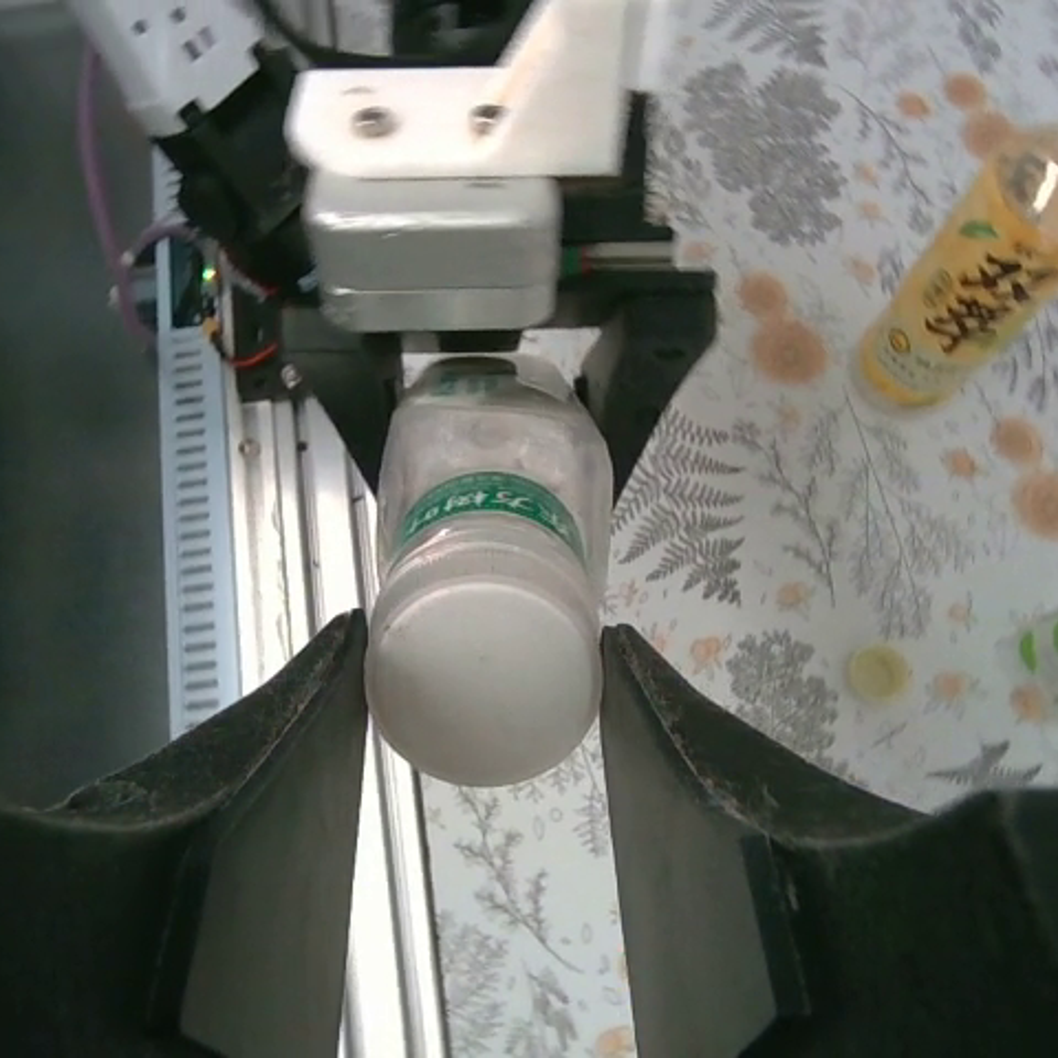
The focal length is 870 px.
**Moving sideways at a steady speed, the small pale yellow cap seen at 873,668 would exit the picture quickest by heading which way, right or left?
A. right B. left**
A. right

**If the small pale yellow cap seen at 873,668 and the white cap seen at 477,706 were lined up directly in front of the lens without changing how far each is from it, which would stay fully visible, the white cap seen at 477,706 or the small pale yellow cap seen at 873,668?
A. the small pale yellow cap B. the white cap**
B. the white cap

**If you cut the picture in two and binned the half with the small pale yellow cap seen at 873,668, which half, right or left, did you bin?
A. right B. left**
A. right

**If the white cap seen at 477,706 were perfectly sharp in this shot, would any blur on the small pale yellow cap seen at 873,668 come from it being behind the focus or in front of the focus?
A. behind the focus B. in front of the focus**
A. behind the focus

